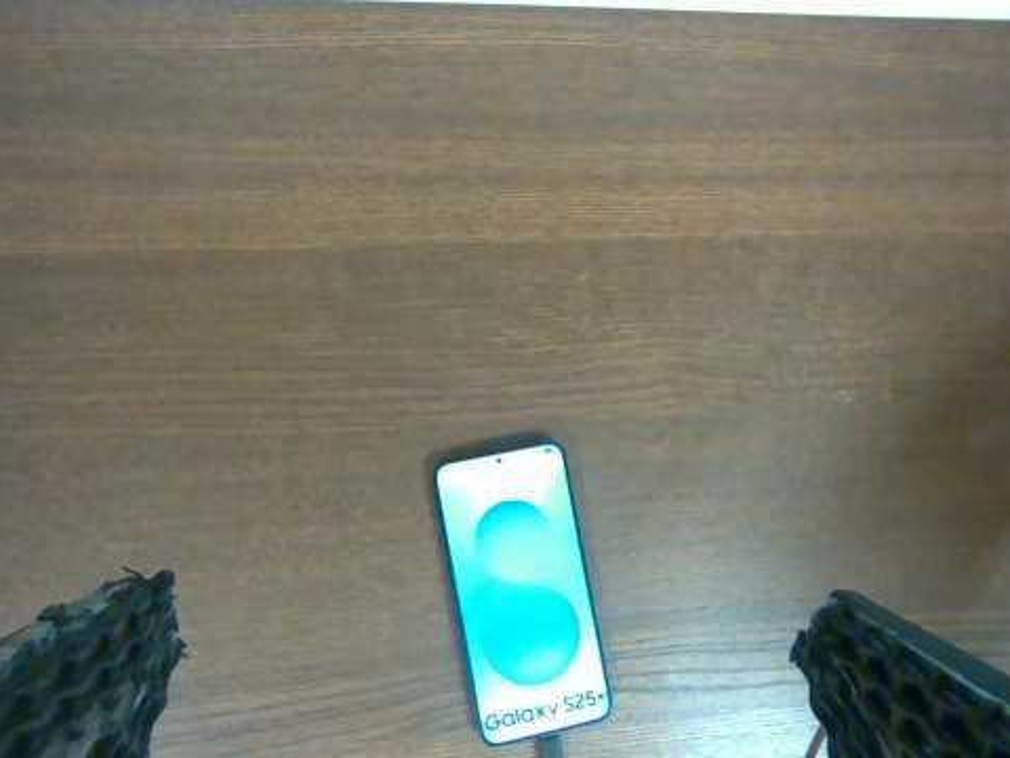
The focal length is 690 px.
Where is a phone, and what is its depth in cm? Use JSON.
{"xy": [503, 487], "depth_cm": 38.4}
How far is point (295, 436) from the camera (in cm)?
38.0
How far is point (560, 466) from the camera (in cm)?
38.9
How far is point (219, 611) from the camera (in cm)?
36.6
